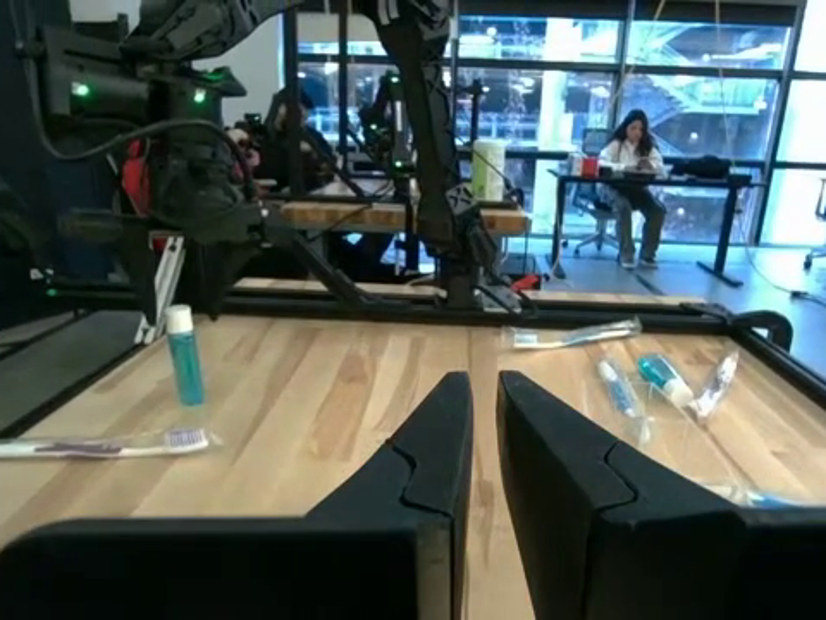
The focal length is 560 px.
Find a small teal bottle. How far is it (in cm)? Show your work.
Position in the image: (179, 317)
Edges: (176, 305), (193, 405)
Size in the image = sqrt((193 - 176)**2 + (405 - 305)**2) = 101 px
Physical size ~ 9.4 cm
Depth = focal length * physical size / size in the image = 560 * 9.4 / 101 = 52.1 cm
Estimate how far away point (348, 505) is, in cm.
6.0
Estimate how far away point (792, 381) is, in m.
0.602
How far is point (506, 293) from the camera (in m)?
0.773
